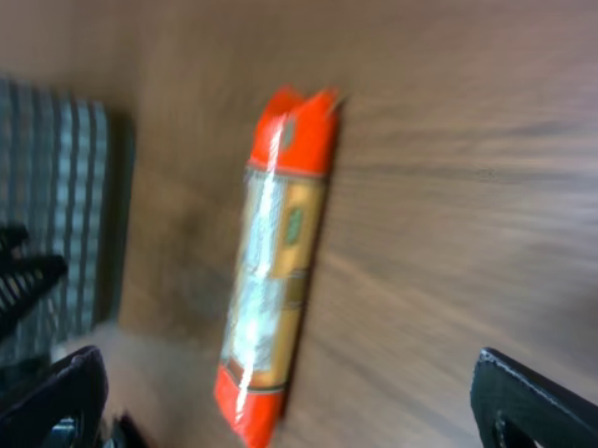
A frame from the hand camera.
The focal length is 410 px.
[INFO] less depth (the surface at (552, 263) vs the surface at (40, 346)): surface at (552, 263)
[INFO] the surface at (470, 118) z-depth (cm): 26.1
[INFO] the surface at (385, 71) depth estimate (cm): 30.5
[INFO] distance from camera to the surface at (335, 372) (cm): 33.2
